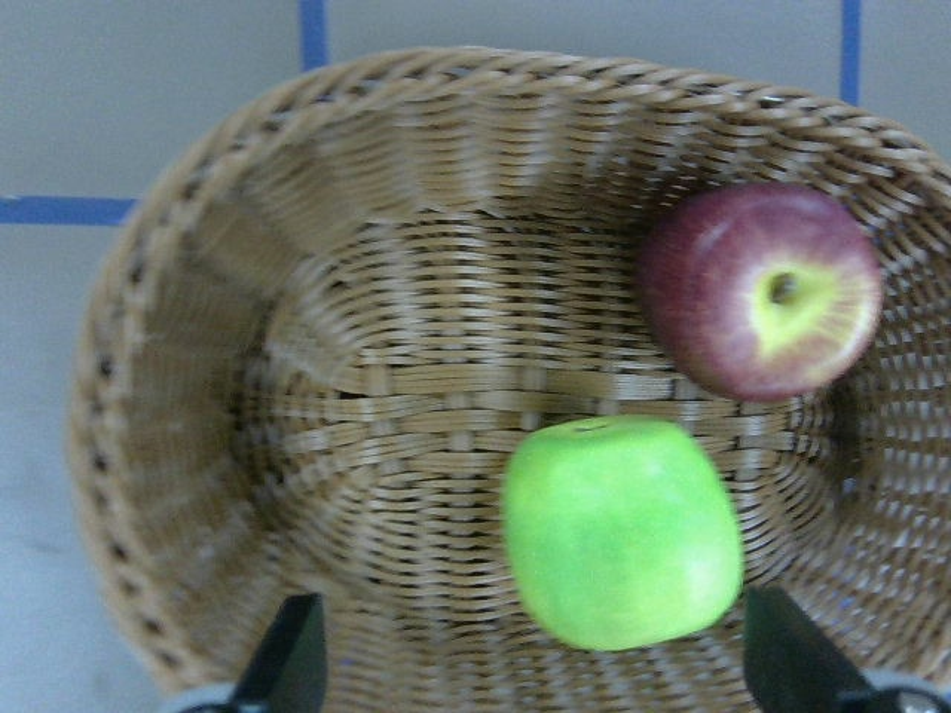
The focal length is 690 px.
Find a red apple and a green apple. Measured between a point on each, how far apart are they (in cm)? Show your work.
Red apple: at (761, 274), depth ≈ 22.6 cm
Green apple: at (621, 526), depth ≈ 21.5 cm
Difference across the image ≈ 9.4 cm
Depth difference = 22.6 - 21.5 = 1.1 cm
Total distance = sqrt(difference across the image^2 + depth difference^2) = sqrt(9.4^2 + 1.1^2) = 9.5 cm
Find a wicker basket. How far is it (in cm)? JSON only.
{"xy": [372, 285], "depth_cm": 26.4}
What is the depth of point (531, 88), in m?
0.22
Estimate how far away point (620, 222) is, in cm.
28.8
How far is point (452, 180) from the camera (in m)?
0.26
